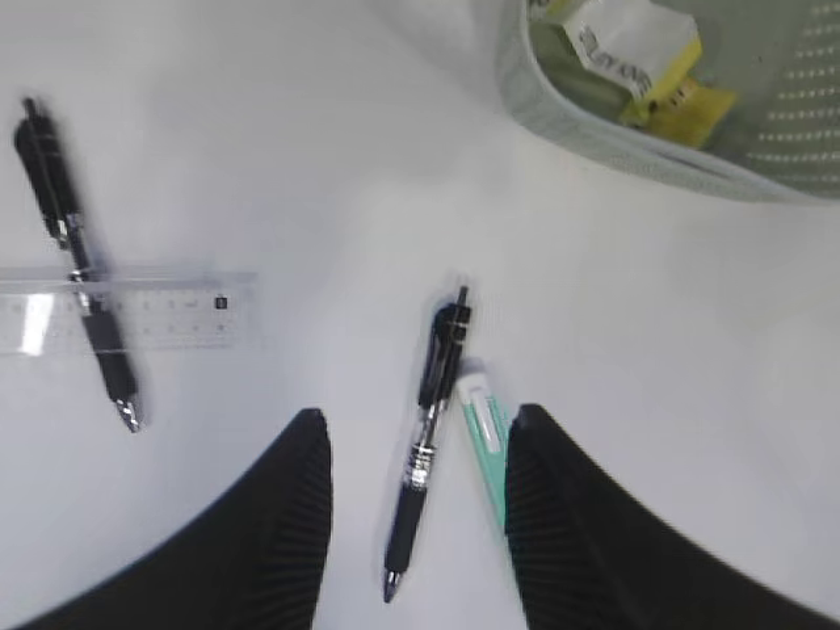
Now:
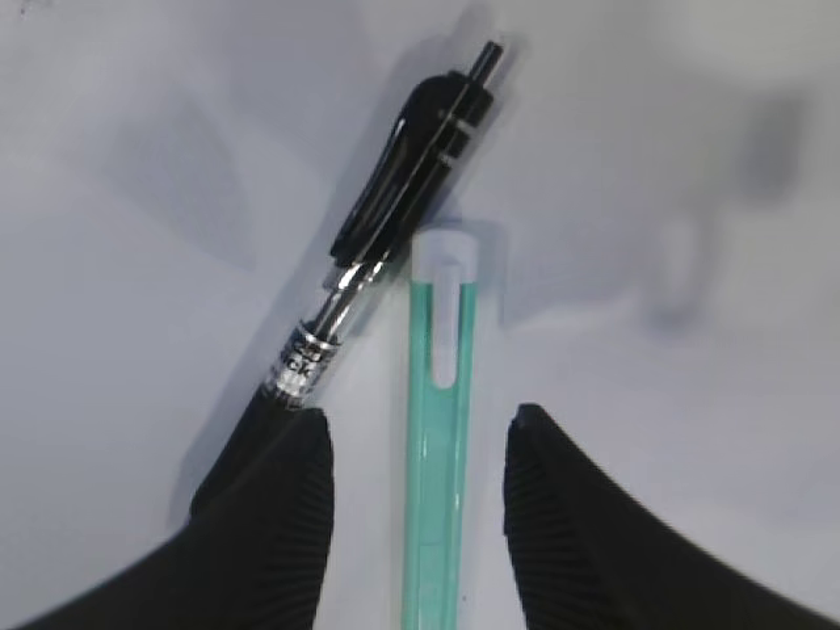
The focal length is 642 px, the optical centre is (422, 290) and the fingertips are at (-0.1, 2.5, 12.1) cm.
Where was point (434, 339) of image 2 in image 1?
[482, 430]
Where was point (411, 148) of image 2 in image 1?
[441, 342]
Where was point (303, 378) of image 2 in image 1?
[424, 471]
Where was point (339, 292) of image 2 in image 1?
[429, 420]
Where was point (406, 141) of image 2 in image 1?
[437, 339]
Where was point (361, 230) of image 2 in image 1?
[429, 388]
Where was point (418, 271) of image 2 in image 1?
[463, 398]
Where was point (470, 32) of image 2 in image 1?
[451, 283]
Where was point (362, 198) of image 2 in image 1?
[425, 372]
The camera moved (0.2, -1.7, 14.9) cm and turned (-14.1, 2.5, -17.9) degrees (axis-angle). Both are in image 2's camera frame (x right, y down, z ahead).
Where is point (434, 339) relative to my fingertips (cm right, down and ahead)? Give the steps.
In image 1: (482, 430)
Lens distortion: small
With the camera's turn undone = (482, 430) rotated by (14.1, -2.5, 17.9) degrees = (433, 279)
Parallax in y = 279 − 339 = -60 px
Pixels from centre = 279 − 290 = -11 px
Depth = (focal length × move down − pixels from centre × move ahead) ÷ parallax = (642 × (-1.7) − (-11) × 14.9) ÷ (-60) = (-1091.4 − (-163.9)) ÷ (-60) = -927.5 ÷ (-60) = 15.5 cm
Right of the camera = (x − centre x) × depth ÷ focal length = (434 − 422) × 15.5 ÷ 642 = 0.3 cm
Down from the camera = (y − centre y) × depth ÷ focal length = (339 − 290) × 15.5 ÷ 642 = 1.2 cm
From the fingertips = (right, down, depth) − fingertips = (0.3, 1.2, 15.5) − (-0.1, 2.5, 12.1) = (0.4, -1.3, 3.4) cm
Is that point where the fingertips would close? no
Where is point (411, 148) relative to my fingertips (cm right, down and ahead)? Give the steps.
In image 1: (441, 342)
Lens distortion: small
With the camera's turn undone = (441, 342) rotated by (14.1, -2.5, 17.9) degrees = (421, 184)
Parallax in y = 184 − 148 = 36 px
Pixels from centre = 184 − 290 = -106 px
Depth = (focal length × move down − pixels from centre × move ahead) ÷ parallax = (642 × (-1.7) − (-106) × 14.9) ÷ 36 = (-1091.4 − (-1579.4)) ÷ 36 = 488 ÷ 36 = 13.6 cm
Right of the camera = (x − centre x) × depth ÷ focal length = (411 − 422) × 13.6 ÷ 642 = -0.2 cm
Down from the camera = (y − centre y) × depth ÷ focal length = (148 − 290) × 13.6 ÷ 642 = -3.0 cm
From the fingertips = (right, down, depth) − fingertips = (-0.2, -3.0, 13.6) − (-0.1, 2.5, 12.1) = (-0.1, -5.5, 1.5) cm
Is that point where the fingertips would close? no
